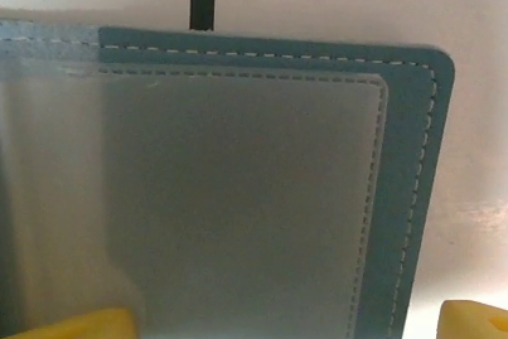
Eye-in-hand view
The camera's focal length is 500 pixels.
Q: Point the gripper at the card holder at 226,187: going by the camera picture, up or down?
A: up
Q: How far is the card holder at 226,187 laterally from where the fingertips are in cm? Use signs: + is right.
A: -1.0
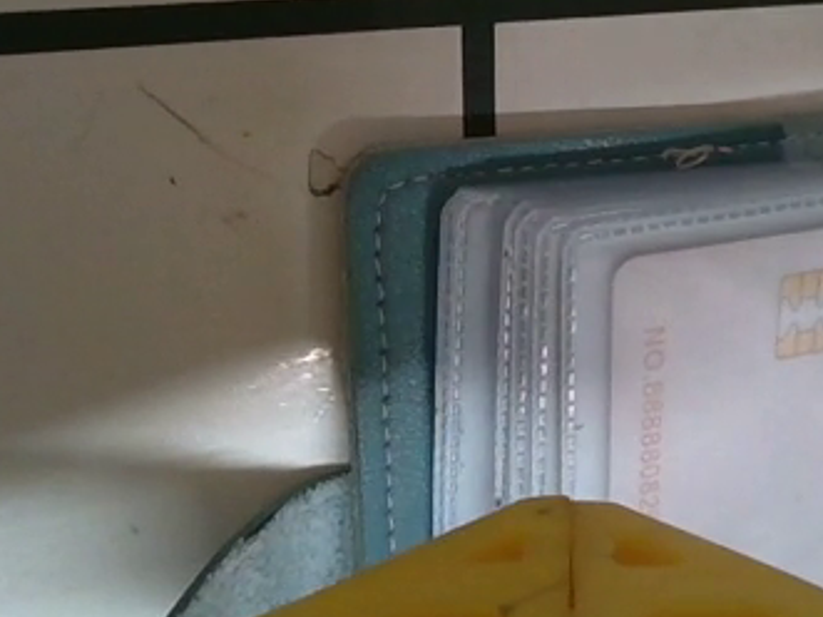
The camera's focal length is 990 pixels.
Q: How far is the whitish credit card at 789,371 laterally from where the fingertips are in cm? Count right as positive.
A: +2.9
